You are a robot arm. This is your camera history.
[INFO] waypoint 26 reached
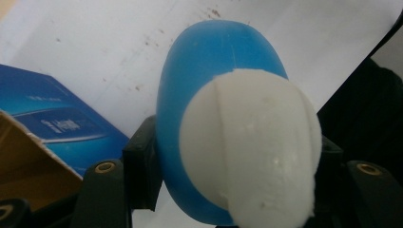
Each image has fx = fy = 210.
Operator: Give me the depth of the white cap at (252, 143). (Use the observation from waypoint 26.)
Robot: around 2.1 in
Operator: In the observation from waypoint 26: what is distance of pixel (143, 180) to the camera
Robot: around 2.9 in
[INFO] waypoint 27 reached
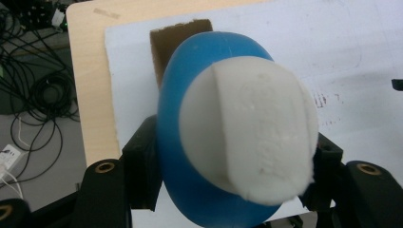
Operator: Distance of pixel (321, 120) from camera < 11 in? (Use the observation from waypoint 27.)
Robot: no
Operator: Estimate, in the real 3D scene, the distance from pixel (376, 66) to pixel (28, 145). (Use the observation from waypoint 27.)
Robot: around 60.3 in
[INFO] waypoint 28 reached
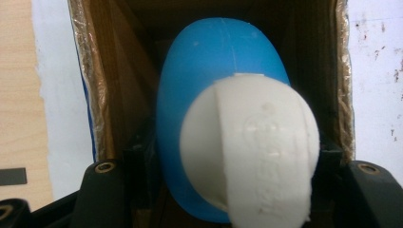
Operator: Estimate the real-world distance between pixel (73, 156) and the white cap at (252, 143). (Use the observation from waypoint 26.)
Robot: around 8.4 in
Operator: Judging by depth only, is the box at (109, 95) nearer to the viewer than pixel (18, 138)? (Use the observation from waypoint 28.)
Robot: yes
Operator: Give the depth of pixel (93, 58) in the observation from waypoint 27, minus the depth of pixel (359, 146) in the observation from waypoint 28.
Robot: 9.4 in
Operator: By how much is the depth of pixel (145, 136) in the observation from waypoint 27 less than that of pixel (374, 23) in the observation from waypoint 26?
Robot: 10.2 in
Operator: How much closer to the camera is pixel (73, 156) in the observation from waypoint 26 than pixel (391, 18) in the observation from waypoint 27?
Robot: 11.6 in
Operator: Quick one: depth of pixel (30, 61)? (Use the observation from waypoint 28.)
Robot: around 9.6 in
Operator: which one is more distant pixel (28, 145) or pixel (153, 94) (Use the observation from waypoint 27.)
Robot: pixel (28, 145)
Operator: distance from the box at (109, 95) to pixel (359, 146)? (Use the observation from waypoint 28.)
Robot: around 11.5 in
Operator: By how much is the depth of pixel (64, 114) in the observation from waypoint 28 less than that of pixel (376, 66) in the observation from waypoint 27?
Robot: 9.7 in
